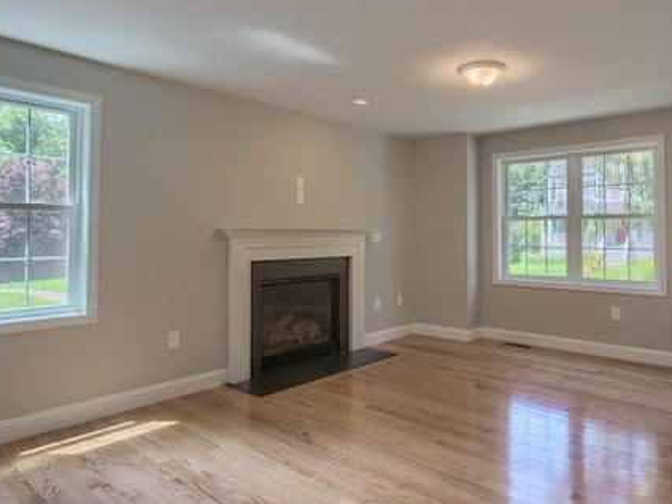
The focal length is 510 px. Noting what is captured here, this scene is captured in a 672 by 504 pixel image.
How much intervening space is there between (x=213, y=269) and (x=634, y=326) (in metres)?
3.89

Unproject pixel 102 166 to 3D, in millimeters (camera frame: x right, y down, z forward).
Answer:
(-1575, -597, 3630)

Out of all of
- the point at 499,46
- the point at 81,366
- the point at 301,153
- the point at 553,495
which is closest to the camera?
the point at 553,495

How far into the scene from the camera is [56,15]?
283 centimetres

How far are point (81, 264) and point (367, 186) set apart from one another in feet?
9.55

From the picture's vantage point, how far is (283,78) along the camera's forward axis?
3784 mm

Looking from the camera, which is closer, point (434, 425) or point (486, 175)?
point (434, 425)

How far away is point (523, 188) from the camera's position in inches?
217

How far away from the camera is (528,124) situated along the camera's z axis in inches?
201

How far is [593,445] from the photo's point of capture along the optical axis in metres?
2.85

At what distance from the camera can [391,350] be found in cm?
529

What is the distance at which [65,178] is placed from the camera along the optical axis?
11.7ft

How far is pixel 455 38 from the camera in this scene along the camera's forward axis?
114 inches

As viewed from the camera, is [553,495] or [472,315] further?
[472,315]

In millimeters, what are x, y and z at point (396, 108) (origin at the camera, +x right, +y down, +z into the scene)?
(573, -1334, 4600)

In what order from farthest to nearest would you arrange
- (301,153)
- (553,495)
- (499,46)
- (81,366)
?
(301,153)
(81,366)
(499,46)
(553,495)

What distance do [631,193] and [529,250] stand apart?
4.02 ft

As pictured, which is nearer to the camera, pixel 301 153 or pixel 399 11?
pixel 399 11

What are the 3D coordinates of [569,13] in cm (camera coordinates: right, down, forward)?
(124, -126, 249)

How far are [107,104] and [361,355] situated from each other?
312 centimetres

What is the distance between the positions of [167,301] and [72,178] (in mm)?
1074

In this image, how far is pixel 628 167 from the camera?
4646mm

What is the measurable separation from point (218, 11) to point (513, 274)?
4.22m
